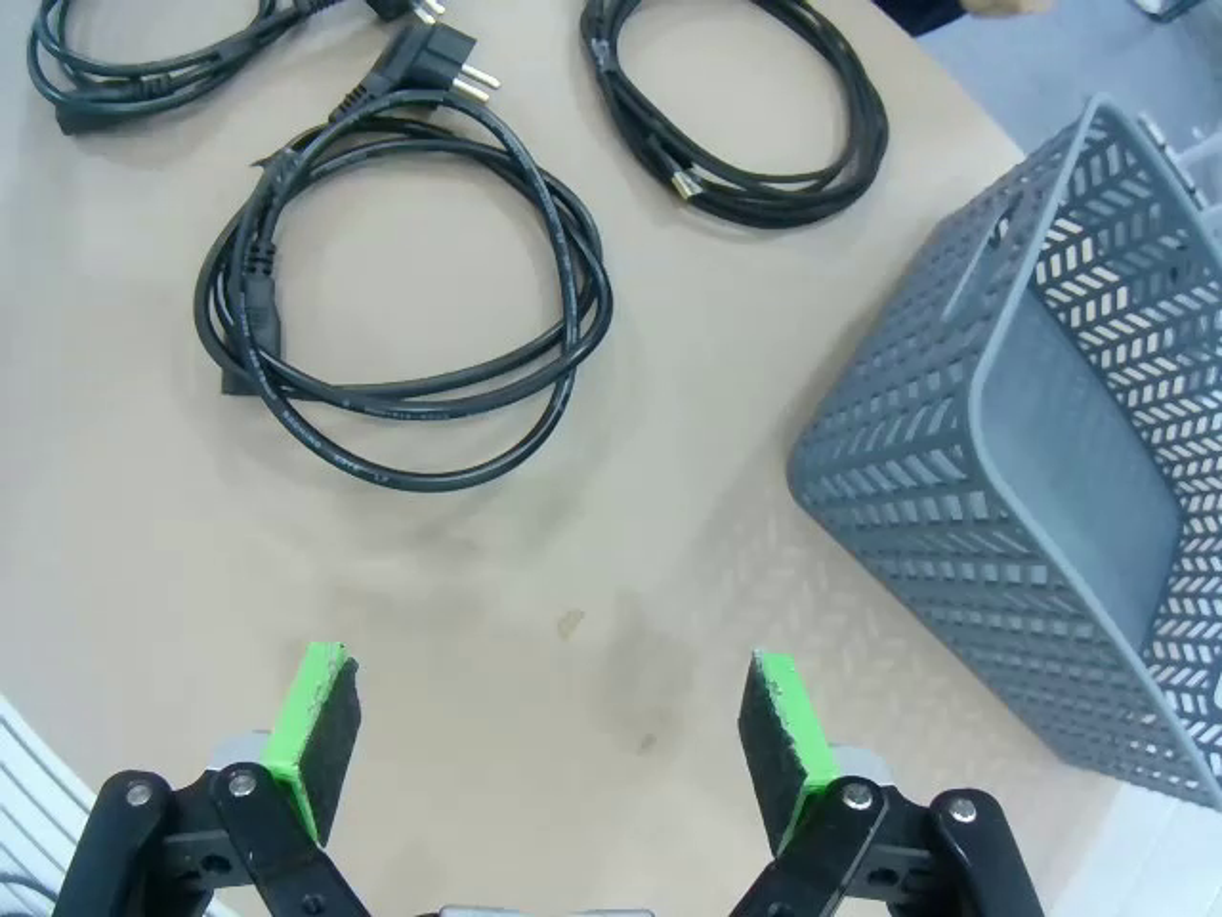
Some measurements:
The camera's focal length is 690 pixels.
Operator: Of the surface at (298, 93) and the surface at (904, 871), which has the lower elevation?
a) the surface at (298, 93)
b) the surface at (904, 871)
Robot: a
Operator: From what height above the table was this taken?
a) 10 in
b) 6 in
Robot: a
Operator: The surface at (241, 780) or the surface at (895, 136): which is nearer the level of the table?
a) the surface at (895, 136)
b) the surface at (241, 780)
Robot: a
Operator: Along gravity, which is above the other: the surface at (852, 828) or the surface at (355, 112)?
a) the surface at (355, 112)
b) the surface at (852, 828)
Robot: b
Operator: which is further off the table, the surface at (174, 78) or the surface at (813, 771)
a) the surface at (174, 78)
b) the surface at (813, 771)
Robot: b
